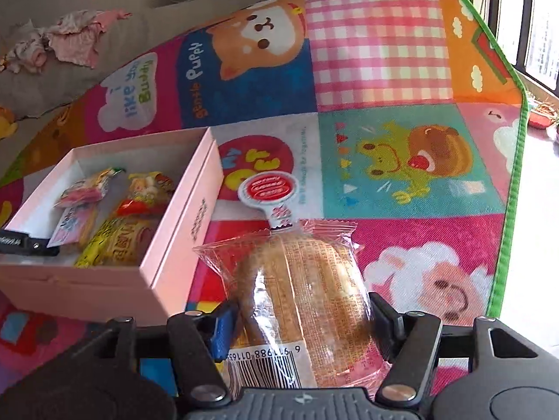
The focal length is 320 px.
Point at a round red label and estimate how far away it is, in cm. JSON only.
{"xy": [267, 185], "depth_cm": 32.4}
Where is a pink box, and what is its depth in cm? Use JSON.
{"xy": [151, 291], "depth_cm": 18.6}
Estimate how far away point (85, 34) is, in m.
0.871
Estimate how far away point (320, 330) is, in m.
0.119
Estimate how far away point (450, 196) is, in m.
0.316
